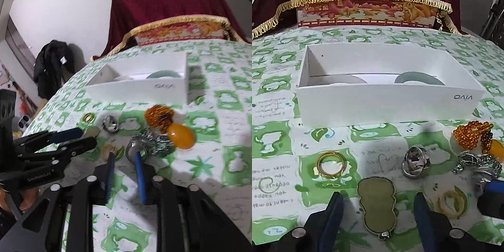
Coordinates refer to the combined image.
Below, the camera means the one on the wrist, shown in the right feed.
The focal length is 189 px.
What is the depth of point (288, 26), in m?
0.404
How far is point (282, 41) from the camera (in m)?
0.307
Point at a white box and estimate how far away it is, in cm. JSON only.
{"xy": [388, 106], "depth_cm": 16.7}
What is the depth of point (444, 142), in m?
0.175
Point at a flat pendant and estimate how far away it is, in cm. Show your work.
Pixel: (377, 207)
Opposite edges: (362, 210), (395, 206)
Span in the image = sqrt((395 - 362)^2 + (210 - 206)^2) = 33 px
Physical span ≈ 2.3 cm
Distance from the camera = focal length * physical span / span in the image = 189 * 2.3 / 33 = 13.2 cm
